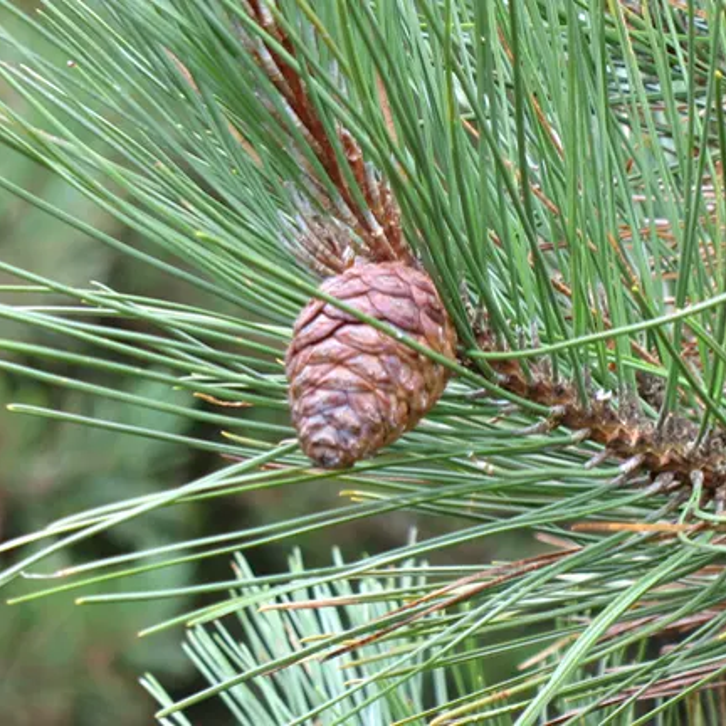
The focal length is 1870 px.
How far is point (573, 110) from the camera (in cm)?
54.2
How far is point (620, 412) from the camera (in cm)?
59.4
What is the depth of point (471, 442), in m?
0.627
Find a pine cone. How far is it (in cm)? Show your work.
Pixel: (365, 363)
Edges: (318, 464), (410, 266)
Span in pixels = sqrt((410 - 318)^2 + (464 - 266)^2) = 218 px
Real span ≈ 6.2 cm
Depth = focal length * real span / span in pixels = 1870 * 6.2 / 218 = 53.2 cm
